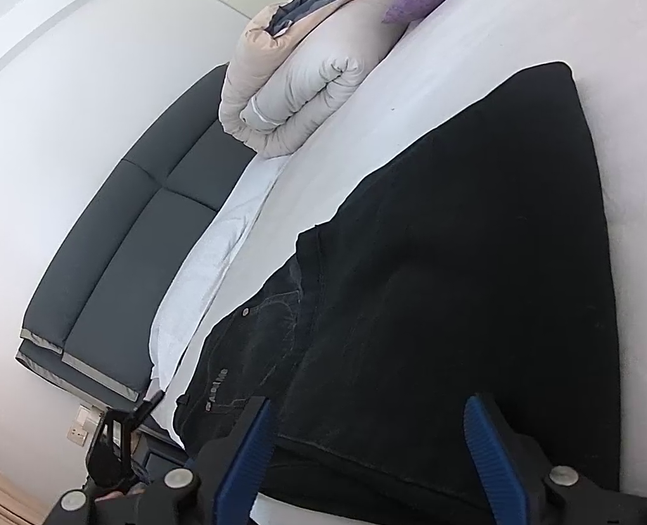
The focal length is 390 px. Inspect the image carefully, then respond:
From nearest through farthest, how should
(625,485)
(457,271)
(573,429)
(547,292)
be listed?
(625,485) → (573,429) → (547,292) → (457,271)

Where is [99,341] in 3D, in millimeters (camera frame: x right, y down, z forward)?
(-846, 268, 1265)

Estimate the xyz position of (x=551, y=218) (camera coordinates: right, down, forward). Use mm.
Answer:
(82, -18, 124)

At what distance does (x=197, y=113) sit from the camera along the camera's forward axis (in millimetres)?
1828

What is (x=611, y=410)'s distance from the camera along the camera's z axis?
0.072m

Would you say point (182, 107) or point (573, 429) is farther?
point (182, 107)

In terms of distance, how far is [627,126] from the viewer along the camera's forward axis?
11.7cm

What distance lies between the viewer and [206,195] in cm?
169.4

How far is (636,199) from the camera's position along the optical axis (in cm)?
9.8

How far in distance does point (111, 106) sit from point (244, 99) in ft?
3.513

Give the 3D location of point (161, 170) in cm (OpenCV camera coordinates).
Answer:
(-74.5, -42.9, 164.9)

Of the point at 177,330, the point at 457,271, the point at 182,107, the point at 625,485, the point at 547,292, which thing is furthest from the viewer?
the point at 182,107

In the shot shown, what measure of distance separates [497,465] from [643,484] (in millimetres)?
37

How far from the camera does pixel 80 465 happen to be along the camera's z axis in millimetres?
1114

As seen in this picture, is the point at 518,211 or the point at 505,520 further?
the point at 518,211

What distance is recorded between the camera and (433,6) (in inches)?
36.13

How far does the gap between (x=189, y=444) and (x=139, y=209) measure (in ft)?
4.735

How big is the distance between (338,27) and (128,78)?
149.4cm

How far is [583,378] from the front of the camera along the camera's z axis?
0.085 metres

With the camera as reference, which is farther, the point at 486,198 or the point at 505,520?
the point at 486,198

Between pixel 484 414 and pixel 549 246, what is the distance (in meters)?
0.067

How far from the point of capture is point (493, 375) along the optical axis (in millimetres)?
113

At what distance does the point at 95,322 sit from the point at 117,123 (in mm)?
1083
